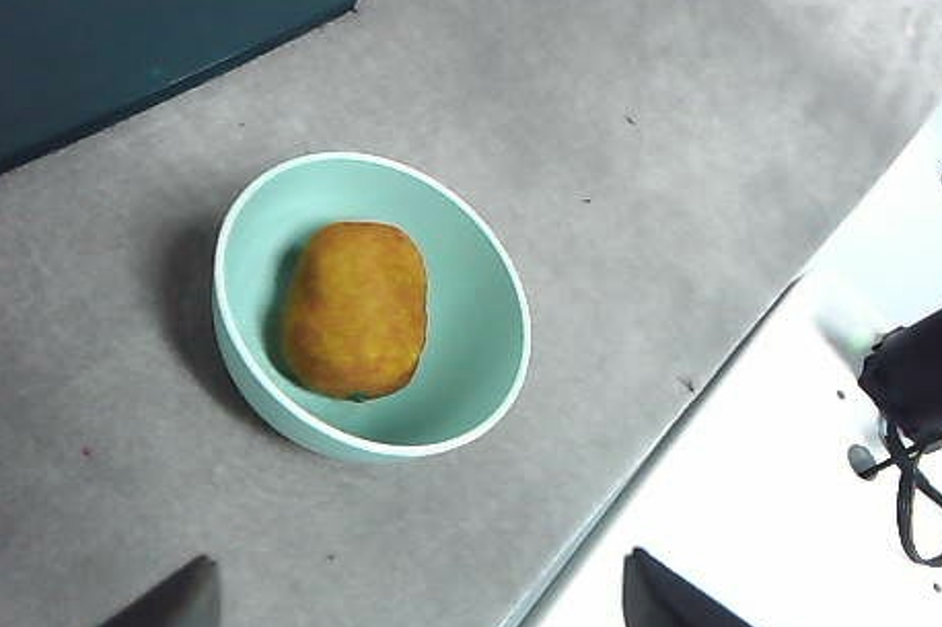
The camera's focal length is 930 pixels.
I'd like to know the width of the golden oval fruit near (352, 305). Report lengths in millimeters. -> 54 mm
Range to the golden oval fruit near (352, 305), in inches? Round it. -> 13 in
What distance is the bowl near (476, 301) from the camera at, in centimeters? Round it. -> 38 cm
